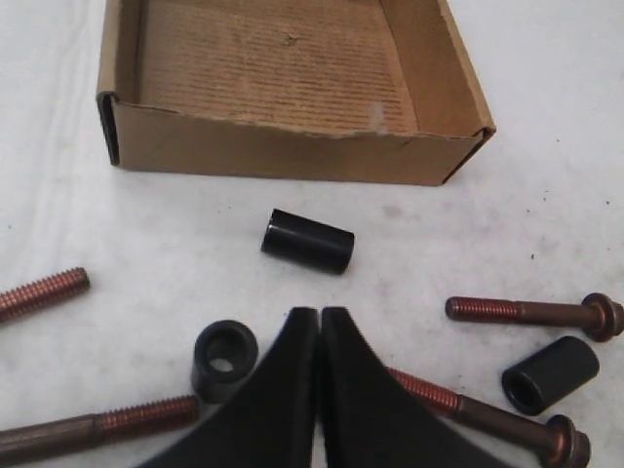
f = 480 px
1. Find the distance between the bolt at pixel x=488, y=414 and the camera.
166 mm
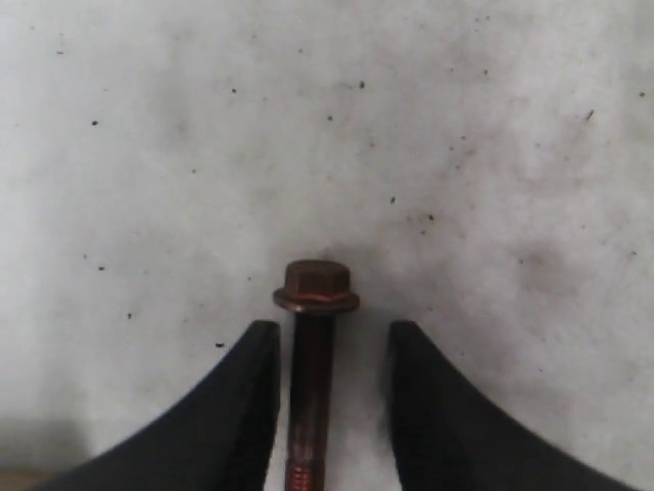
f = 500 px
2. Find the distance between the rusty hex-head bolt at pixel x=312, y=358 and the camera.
116 mm
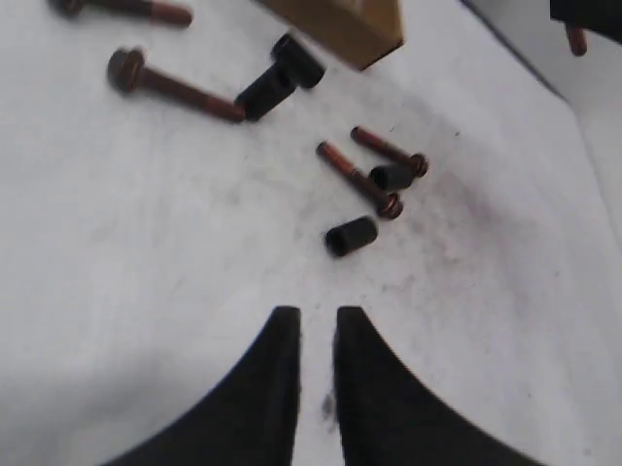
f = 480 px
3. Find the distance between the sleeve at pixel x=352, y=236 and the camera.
279 mm
